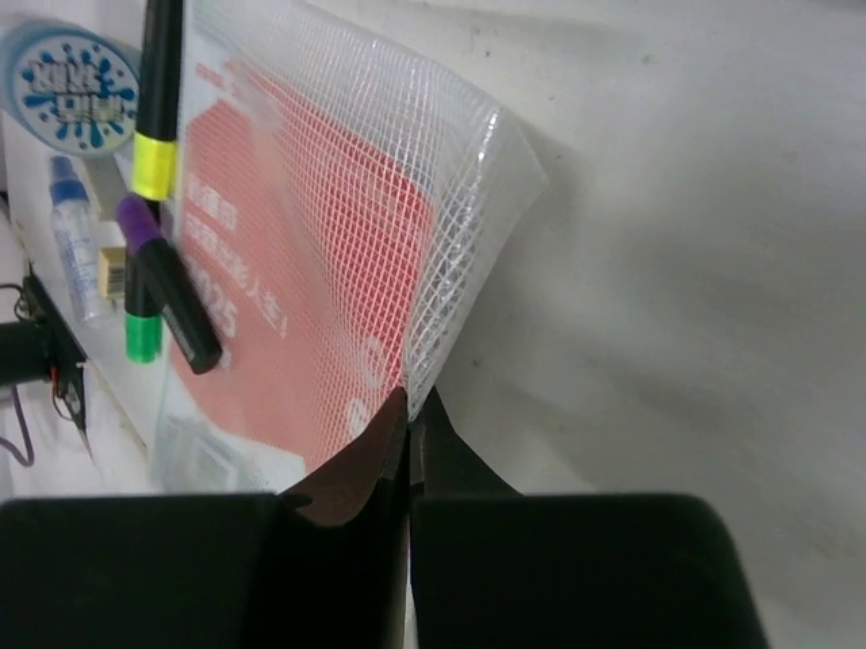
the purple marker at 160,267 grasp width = 2 centimeters.
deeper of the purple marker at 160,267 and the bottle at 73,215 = The bottle.
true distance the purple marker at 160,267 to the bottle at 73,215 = 15 centimeters.
